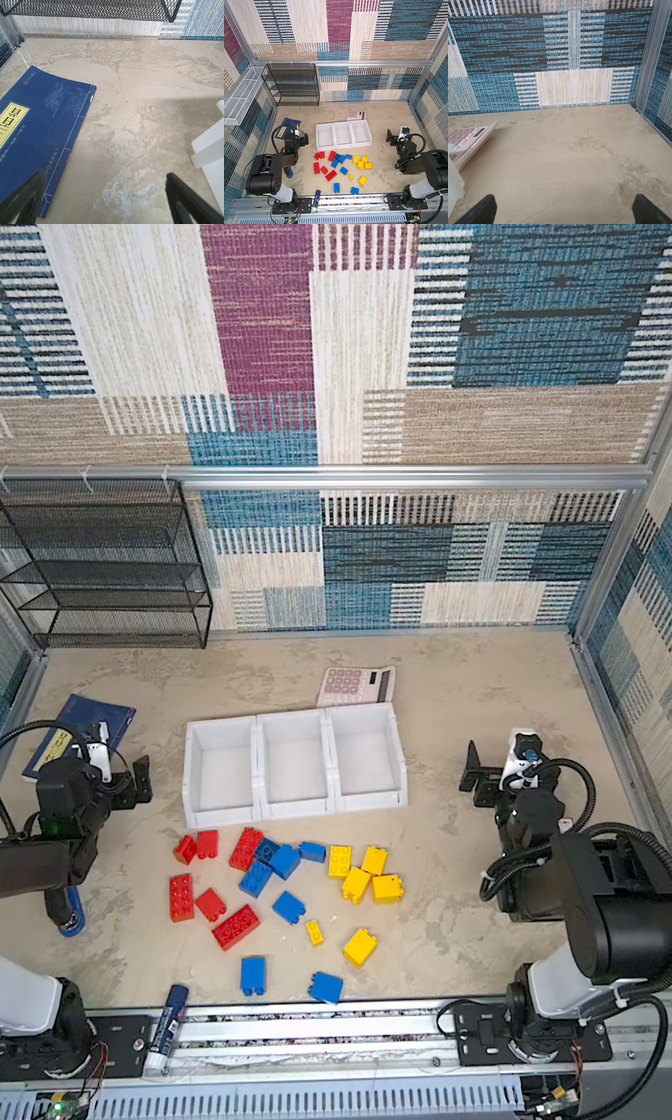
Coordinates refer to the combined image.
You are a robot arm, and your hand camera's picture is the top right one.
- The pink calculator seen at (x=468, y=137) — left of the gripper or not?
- yes
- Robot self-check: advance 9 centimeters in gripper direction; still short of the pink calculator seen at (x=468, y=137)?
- yes
